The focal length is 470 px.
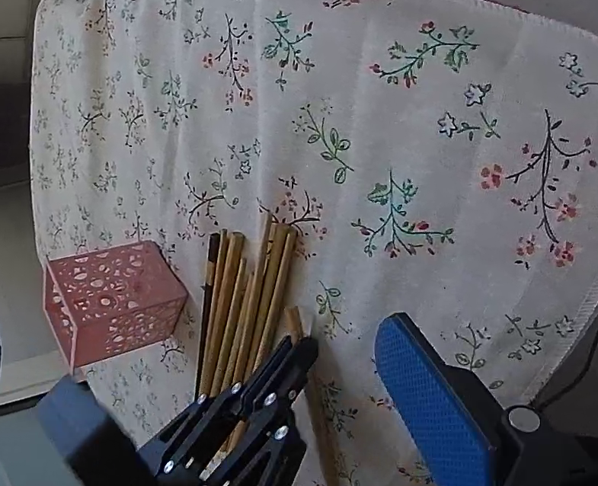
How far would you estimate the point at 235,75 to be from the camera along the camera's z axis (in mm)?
280

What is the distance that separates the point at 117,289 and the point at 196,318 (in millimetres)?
69

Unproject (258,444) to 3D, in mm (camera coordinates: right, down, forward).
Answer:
(-16, 105, 230)

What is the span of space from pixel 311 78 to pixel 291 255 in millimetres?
106

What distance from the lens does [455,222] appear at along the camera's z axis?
0.203m

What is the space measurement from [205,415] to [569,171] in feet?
0.776

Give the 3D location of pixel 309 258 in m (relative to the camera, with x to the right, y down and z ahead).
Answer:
(0.006, 0.009, 0.278)

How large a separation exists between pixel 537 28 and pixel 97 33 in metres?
0.390

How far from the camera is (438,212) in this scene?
0.683 ft

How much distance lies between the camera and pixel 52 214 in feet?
1.900

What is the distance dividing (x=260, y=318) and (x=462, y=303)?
143 millimetres

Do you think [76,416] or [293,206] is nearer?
[76,416]

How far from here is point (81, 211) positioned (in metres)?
0.496

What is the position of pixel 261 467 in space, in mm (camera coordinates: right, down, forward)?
(-13, 112, 216)

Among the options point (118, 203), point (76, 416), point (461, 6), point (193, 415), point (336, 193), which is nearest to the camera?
point (76, 416)

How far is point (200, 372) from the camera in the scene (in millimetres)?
383

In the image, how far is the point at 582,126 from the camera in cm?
15.4

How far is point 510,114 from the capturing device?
0.567 feet

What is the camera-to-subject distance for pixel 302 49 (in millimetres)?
236

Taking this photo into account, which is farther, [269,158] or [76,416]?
[269,158]

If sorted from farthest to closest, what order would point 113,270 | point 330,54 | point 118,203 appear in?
point 118,203 > point 113,270 > point 330,54

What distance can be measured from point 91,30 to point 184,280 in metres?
0.262

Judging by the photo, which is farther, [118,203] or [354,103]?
[118,203]
